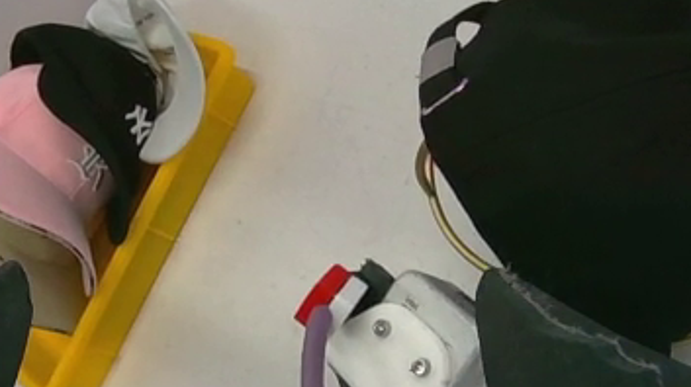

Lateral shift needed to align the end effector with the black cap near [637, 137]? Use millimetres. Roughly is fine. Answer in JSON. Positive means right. {"right_mm": 139}
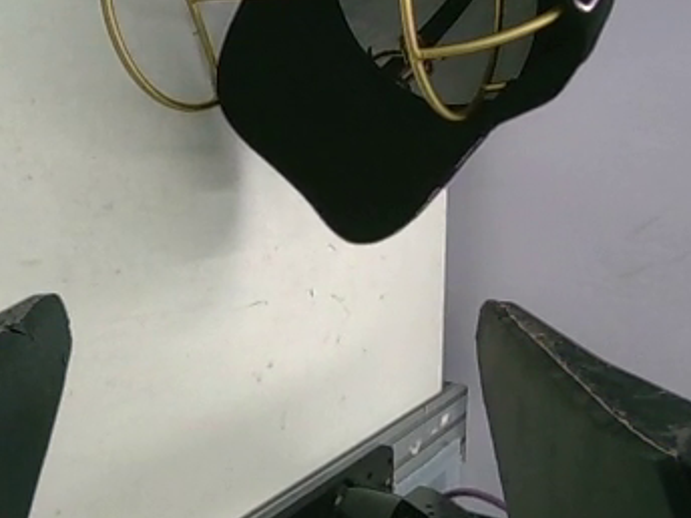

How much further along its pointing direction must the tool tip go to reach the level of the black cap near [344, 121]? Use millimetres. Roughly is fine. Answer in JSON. {"estimate_mm": 263}
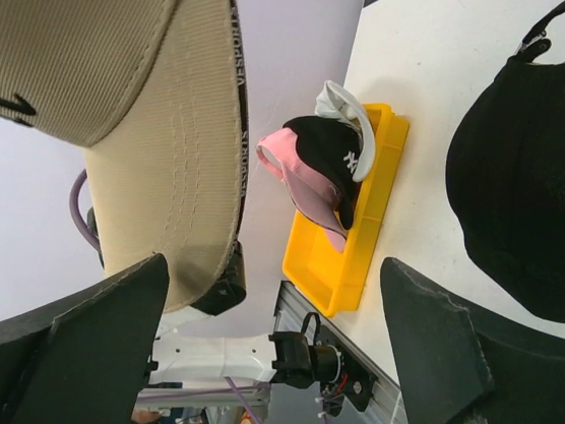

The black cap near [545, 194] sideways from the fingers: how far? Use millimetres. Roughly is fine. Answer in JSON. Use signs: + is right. {"right_mm": 126}
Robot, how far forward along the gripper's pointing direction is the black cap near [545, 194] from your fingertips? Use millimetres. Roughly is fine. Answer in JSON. {"estimate_mm": 46}
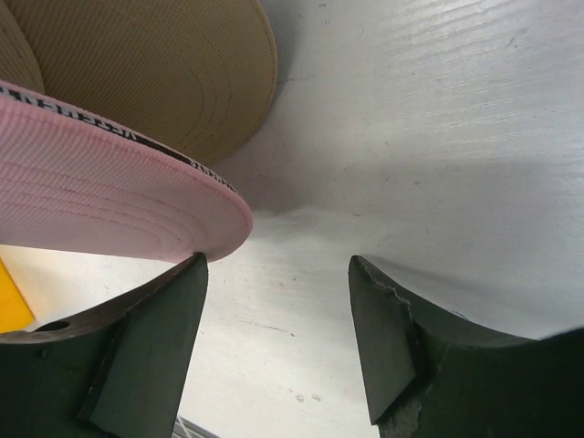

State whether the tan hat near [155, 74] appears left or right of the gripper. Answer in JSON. {"estimate": "left"}
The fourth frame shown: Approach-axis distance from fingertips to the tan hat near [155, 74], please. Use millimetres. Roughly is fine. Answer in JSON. {"estimate_mm": 24}
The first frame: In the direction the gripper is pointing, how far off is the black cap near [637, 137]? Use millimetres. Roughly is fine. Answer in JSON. {"estimate_mm": 120}
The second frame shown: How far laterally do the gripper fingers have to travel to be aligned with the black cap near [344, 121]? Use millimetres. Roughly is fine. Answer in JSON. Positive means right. {"right_mm": 31}
